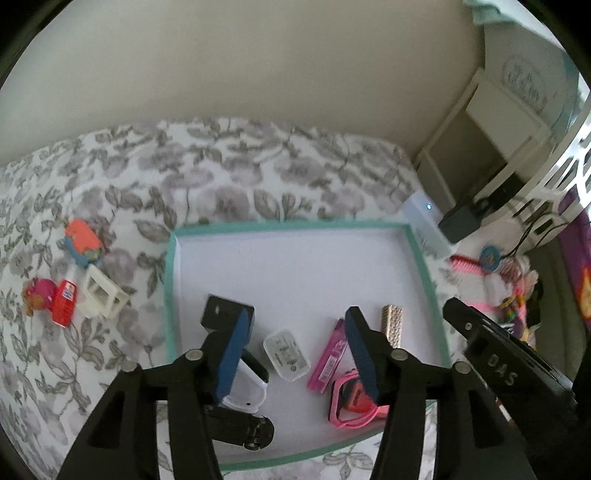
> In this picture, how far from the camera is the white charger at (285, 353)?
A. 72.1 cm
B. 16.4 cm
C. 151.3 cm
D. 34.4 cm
B. 16.4 cm
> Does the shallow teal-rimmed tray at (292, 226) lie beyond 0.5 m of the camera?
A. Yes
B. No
B. No
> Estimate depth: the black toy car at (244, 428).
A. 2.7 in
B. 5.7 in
B. 5.7 in
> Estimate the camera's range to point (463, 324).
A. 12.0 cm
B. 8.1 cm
A. 12.0 cm
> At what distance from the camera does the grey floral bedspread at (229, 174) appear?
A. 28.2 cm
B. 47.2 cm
A. 28.2 cm
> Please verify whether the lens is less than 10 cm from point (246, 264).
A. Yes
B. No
B. No
